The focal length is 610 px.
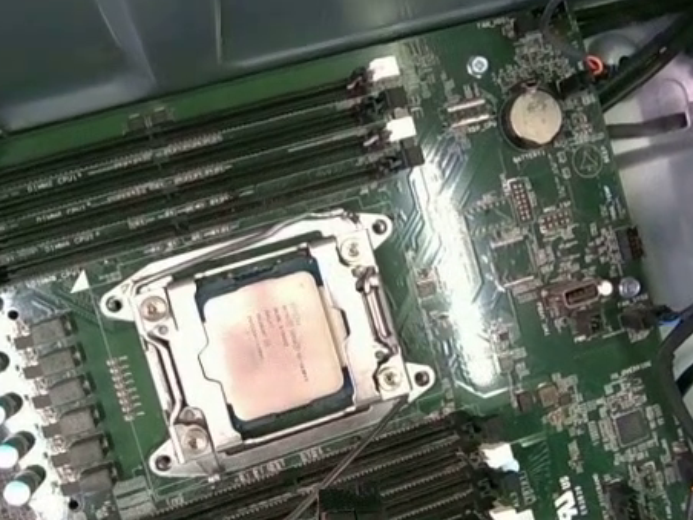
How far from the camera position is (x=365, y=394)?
0.208 meters

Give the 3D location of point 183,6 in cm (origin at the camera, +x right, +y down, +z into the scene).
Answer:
(-4.0, -6.3, 14.9)

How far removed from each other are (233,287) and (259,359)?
2.5 centimetres

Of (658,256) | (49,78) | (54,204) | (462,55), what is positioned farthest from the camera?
(658,256)

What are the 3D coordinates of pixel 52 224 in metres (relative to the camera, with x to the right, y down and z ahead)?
(-0.095, -0.011, 0.192)

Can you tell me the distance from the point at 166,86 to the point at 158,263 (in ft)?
0.192

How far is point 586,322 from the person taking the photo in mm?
231

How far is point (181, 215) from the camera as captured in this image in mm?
200

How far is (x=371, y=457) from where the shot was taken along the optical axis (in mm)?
211

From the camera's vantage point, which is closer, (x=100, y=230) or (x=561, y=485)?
(x=100, y=230)

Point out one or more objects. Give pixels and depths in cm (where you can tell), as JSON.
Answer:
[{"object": "thin locking lever wire", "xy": [339, 470]}, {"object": "cpu cover", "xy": [370, 304], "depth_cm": 21.0}]

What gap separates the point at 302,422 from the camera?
0.209 meters

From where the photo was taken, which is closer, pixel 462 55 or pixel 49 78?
pixel 49 78

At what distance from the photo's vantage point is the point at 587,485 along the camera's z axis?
0.231 m

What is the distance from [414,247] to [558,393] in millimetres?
78

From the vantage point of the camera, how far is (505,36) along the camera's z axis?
22.8 cm

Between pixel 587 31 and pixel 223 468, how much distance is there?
0.220 m

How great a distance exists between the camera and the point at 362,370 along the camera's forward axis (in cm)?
20.8
